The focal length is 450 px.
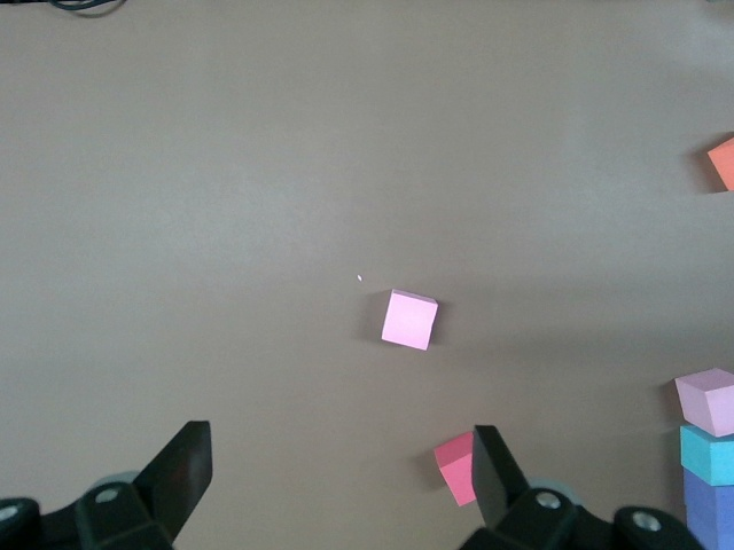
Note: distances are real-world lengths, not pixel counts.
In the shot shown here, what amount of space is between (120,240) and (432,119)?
473 mm

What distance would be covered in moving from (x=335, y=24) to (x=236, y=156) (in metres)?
0.226

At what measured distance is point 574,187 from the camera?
61.2 centimetres

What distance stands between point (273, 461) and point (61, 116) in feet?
1.901

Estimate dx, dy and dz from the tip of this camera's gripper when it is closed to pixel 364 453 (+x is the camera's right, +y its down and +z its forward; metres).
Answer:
(0.001, 0.190, 0.481)

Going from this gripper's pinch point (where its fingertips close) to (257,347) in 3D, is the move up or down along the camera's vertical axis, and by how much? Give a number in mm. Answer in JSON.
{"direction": "down", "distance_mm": 35}

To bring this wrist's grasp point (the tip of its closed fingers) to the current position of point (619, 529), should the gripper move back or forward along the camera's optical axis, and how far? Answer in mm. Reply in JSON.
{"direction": "back", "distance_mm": 69}

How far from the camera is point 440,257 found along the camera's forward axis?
0.623 metres

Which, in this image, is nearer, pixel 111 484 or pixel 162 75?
pixel 111 484

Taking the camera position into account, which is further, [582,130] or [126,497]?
[582,130]

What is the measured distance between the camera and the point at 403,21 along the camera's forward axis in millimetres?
602

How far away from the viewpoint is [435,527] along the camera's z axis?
651mm

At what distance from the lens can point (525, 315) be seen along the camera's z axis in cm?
62.6

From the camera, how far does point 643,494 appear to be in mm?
641

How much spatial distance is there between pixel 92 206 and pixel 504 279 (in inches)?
23.39

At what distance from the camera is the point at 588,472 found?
64.0cm

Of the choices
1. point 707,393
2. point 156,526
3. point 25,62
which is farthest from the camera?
point 25,62

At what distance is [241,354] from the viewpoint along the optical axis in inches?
25.20

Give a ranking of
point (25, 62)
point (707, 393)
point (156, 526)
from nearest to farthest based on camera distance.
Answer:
point (156, 526)
point (707, 393)
point (25, 62)

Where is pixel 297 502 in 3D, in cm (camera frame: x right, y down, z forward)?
(-10.8, 32.9, 65.3)

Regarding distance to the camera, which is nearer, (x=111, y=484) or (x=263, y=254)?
(x=111, y=484)

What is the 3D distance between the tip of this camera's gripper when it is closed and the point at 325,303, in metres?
0.472

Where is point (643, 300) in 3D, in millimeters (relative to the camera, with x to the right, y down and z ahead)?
(384, 29, 620)

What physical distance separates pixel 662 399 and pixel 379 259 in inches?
17.79

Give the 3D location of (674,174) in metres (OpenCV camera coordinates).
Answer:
(0.420, -0.145, 0.607)

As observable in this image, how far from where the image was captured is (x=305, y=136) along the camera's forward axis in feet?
2.022

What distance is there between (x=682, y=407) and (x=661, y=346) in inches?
3.71
